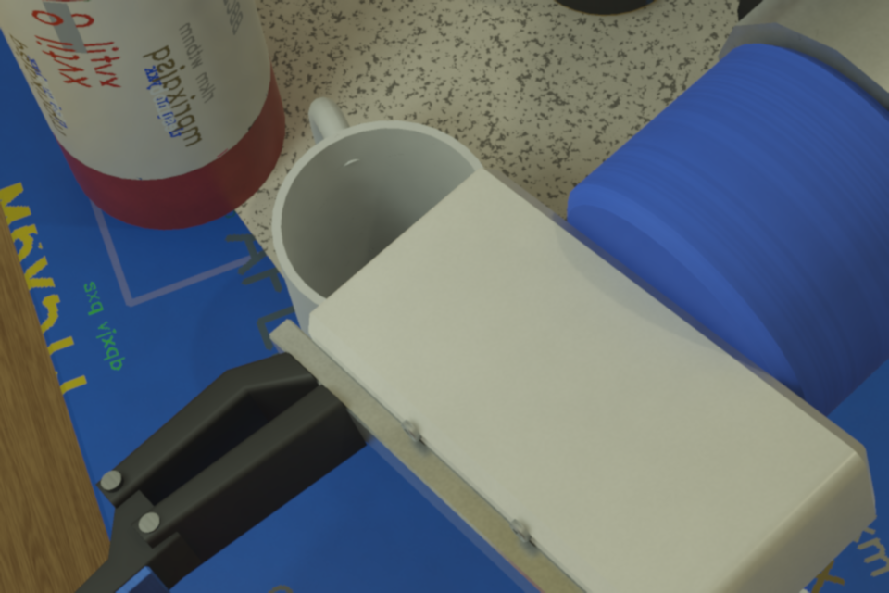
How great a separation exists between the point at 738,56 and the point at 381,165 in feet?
0.92

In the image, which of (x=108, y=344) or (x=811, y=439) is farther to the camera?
(x=108, y=344)

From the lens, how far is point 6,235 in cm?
180.6

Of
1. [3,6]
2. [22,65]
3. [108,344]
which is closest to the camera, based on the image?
[3,6]

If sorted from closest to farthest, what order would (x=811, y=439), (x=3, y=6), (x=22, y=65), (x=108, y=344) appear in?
(x=811, y=439) → (x=3, y=6) → (x=22, y=65) → (x=108, y=344)

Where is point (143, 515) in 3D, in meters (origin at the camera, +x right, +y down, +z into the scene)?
(-0.062, 0.045, 0.390)

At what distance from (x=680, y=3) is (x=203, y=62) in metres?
0.22

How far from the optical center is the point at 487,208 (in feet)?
1.33

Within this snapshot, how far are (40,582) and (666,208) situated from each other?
137.0cm

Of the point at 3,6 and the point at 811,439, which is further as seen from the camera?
the point at 3,6

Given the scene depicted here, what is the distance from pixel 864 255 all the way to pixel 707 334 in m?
0.03

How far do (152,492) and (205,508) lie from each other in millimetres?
17

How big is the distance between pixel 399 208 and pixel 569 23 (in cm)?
13.4

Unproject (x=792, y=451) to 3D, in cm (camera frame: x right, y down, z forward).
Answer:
(6.5, 2.9, 35.3)

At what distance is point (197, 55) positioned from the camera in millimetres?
654

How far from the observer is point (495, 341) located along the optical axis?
386 millimetres

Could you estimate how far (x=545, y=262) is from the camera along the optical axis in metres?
0.39

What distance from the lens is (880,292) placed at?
0.37 m

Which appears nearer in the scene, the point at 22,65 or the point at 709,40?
the point at 22,65

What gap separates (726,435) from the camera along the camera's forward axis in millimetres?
359

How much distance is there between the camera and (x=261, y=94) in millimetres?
714

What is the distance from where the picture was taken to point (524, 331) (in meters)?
0.39

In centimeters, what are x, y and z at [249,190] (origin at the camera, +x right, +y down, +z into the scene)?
(-7.6, -4.1, 74.3)
